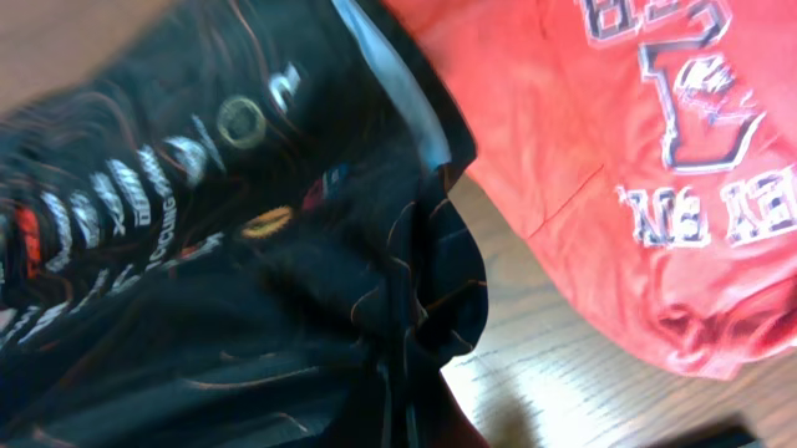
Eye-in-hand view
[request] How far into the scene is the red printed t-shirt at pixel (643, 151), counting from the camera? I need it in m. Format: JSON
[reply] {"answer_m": 0.303}
